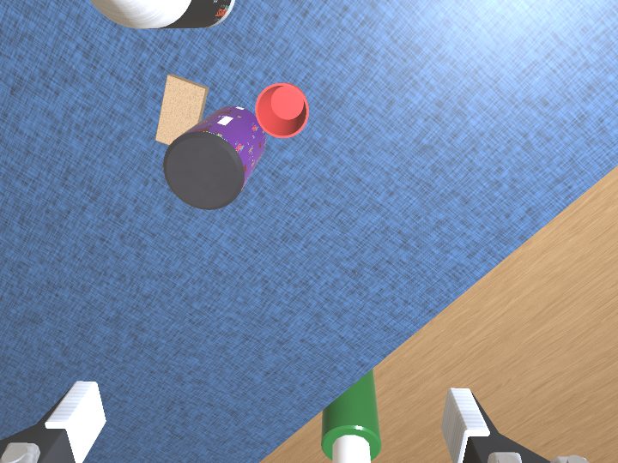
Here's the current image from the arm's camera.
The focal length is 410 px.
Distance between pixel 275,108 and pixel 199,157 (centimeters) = 12.8 centimetres
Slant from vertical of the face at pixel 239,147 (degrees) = 0°
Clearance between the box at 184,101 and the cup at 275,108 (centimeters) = 5.9 centimetres
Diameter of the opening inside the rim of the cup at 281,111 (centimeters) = 4.5 centimetres
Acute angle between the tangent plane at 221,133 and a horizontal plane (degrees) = 89°
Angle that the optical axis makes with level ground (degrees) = 63°
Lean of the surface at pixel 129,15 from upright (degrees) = 27°
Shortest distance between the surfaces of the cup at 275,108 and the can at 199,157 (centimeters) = 1.0 centimetres
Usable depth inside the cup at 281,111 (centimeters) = 4.6 centimetres
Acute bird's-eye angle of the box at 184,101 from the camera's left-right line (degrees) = 70°
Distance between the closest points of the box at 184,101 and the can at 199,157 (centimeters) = 0.5 centimetres
